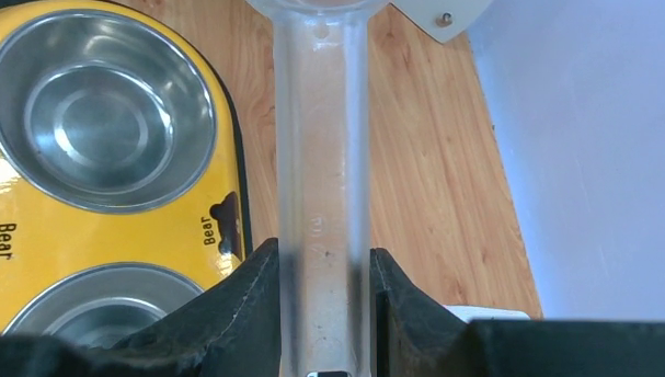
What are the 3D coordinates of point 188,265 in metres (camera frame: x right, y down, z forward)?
(-0.096, 0.052, 0.317)

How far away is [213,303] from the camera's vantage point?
0.310 ft

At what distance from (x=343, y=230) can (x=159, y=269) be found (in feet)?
0.722

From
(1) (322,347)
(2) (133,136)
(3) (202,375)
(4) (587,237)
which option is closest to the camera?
(3) (202,375)

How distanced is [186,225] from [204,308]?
24.3 cm

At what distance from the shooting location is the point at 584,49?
555 mm

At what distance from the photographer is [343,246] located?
122 mm

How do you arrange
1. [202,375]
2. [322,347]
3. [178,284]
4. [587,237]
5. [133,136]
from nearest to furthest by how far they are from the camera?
[202,375], [322,347], [178,284], [133,136], [587,237]

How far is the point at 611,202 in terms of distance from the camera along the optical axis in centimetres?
54.7

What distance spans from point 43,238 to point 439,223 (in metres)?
0.390

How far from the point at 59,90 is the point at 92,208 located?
98 mm

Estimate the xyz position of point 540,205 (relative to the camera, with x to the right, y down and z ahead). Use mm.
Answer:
(277, 23, 616)

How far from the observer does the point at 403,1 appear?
565mm

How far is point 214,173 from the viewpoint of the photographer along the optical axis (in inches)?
13.53

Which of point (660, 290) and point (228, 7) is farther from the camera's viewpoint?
point (660, 290)

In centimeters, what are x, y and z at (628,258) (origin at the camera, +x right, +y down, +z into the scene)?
(34.8, 8.2, 53.8)

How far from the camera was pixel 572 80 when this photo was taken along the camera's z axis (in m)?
0.570

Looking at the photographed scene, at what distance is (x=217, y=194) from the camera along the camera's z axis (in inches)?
13.45

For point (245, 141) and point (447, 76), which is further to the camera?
point (447, 76)

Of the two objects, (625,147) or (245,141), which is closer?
(245,141)

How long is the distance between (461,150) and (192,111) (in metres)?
0.354

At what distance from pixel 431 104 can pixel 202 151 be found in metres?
0.323

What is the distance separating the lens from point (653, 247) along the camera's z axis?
517 millimetres
